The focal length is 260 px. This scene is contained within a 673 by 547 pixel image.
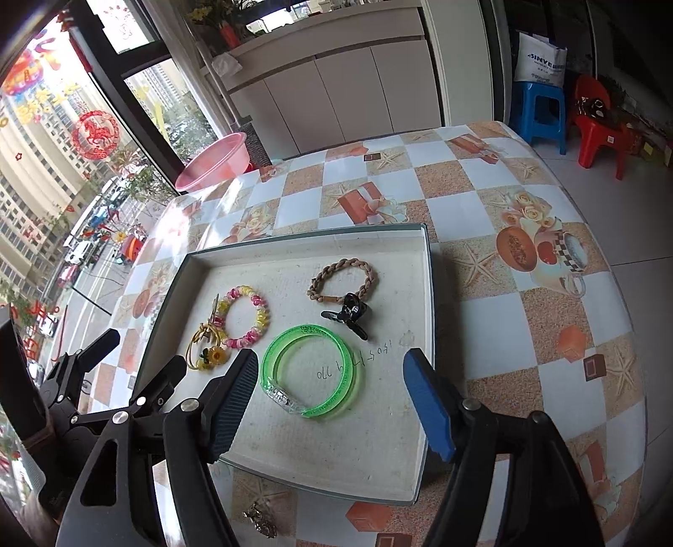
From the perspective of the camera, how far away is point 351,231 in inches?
9.09

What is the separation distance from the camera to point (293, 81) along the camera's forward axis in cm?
102.1

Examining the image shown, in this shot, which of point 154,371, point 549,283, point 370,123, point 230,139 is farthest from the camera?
point 370,123

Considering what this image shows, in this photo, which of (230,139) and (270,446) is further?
(230,139)

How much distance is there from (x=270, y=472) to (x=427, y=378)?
0.155 meters

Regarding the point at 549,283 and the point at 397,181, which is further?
the point at 397,181

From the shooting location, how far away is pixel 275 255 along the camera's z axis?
27.6 cm

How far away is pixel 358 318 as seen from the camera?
0.681 ft

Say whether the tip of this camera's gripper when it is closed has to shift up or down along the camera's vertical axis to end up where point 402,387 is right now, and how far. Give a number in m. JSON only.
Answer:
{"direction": "down", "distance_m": 0.036}

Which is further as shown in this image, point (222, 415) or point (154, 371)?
point (154, 371)

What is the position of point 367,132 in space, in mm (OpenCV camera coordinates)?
(217, -889, 1288)

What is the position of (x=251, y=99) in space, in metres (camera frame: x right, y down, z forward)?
(-0.429, -1.031, 1.095)

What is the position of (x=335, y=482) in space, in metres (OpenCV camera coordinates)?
(0.004, 0.141, 0.148)

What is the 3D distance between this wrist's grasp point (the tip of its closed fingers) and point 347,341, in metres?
0.078

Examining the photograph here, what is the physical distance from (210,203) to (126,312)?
252mm

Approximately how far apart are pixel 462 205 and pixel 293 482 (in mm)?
294

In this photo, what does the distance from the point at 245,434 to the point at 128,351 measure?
0.251 metres

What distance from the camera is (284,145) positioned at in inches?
54.66

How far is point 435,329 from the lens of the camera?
0.159 meters

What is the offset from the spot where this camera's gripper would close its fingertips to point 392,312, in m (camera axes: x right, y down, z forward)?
(0.051, -0.016, 0.079)

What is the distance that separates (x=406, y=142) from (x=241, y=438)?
1.417ft

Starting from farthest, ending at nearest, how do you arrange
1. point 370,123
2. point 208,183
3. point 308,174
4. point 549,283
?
1. point 370,123
2. point 208,183
3. point 308,174
4. point 549,283

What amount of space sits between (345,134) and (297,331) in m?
1.437

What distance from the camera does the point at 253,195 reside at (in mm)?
390

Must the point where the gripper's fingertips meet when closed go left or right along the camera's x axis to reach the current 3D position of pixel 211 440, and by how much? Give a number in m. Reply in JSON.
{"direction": "left", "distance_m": 0.038}

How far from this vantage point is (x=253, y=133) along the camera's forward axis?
1.181m

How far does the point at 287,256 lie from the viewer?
0.273 meters
